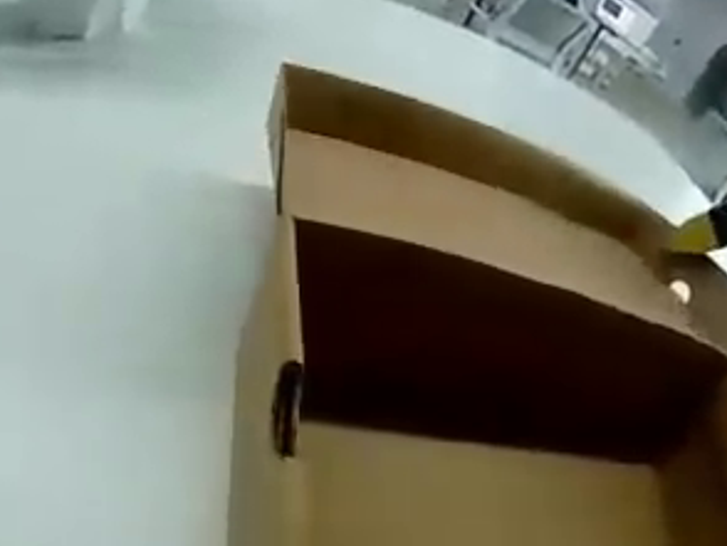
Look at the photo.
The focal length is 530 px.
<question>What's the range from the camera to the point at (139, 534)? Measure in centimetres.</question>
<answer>Around 16.4 cm.</answer>
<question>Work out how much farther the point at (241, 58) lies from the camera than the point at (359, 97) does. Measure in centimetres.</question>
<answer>Around 20.7 cm.</answer>
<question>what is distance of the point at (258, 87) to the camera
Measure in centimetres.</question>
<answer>Around 44.8 cm.</answer>
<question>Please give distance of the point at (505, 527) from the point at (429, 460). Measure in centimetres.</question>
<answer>Around 4.7 cm.</answer>
